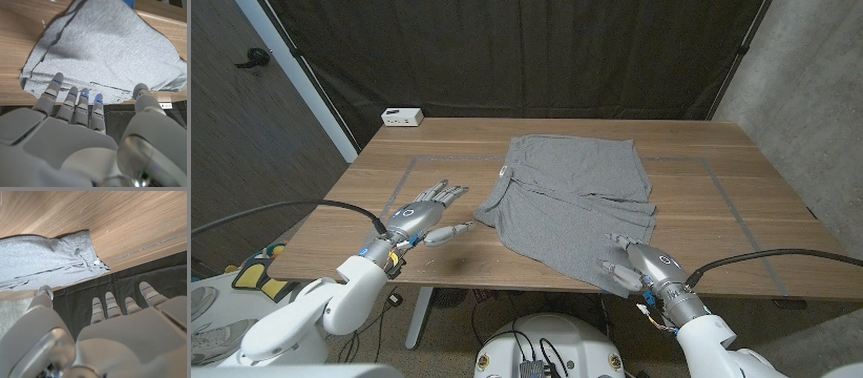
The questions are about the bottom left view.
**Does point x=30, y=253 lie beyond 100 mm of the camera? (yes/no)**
Yes.

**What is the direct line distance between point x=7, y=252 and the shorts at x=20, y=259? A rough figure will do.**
Looks like 5 cm.

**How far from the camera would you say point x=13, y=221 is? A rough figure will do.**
17 cm from the camera.

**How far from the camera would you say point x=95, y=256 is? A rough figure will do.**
38 cm from the camera.

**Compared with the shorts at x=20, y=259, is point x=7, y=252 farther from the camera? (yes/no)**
No.

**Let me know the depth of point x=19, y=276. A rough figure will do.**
Point x=19, y=276 sits about 39 cm away.

